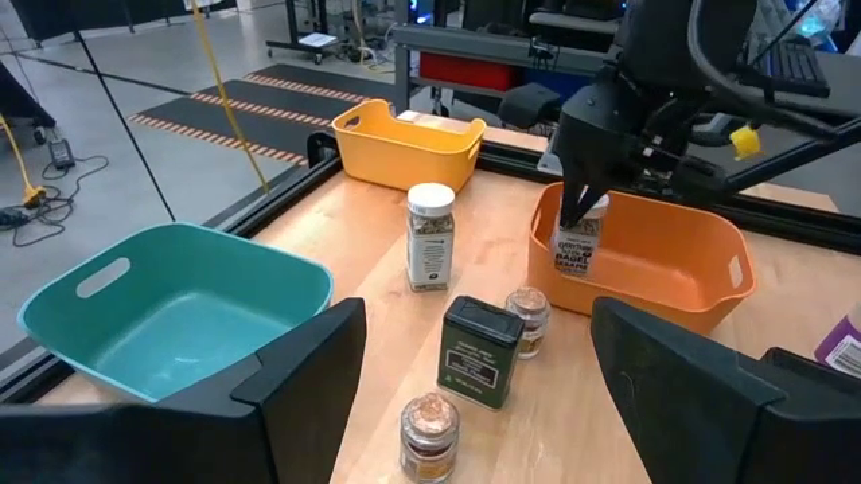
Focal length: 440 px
What are the components, in centimetres, of the vector that starts at the fingertips and ends at the small jar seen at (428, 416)? Use camera axes x right, y down, z forward. (-1.4, 9.2, 17.4)
